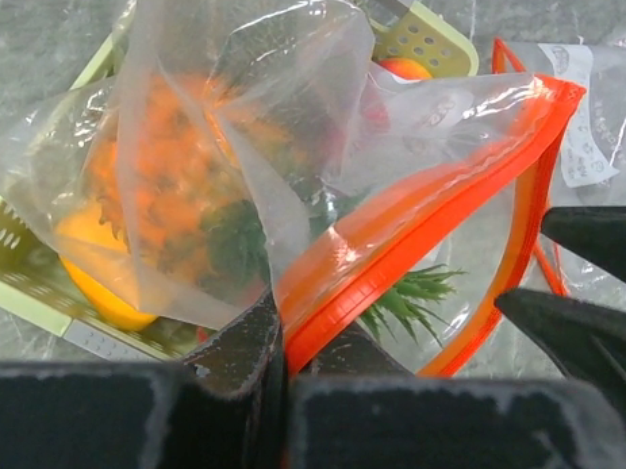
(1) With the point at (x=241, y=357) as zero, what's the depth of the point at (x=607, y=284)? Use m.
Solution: 0.406
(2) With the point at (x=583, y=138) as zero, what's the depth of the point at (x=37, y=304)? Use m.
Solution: -0.205
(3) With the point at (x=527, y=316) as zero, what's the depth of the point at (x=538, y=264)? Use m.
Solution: 0.271
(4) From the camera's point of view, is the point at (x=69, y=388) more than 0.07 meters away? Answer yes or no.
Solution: no
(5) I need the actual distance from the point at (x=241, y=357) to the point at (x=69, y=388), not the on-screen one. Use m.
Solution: 0.052
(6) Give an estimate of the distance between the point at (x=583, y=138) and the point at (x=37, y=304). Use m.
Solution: 0.451
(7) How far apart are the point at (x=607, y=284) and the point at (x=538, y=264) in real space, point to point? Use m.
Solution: 0.081
